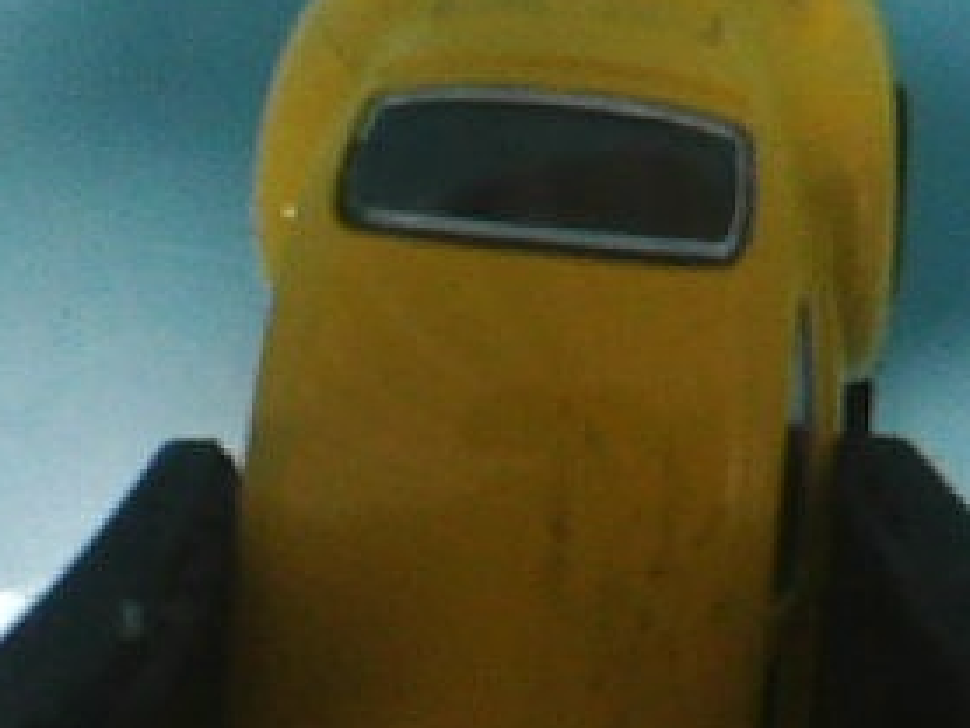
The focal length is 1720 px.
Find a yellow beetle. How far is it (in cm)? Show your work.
Location: (579, 183)
Opposite edges: (249, 441), (822, 481)
Apparent span = √((822 − 249)² + (481 − 441)²) = 574 px
Actual span ≈ 3.5 cm
Depth = focal length × actual span ÷ apparent span = 1720 × 3.5 ÷ 574 = 10.5 cm
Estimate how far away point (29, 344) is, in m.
0.164
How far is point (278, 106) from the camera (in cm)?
12.4
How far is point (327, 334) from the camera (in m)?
0.102
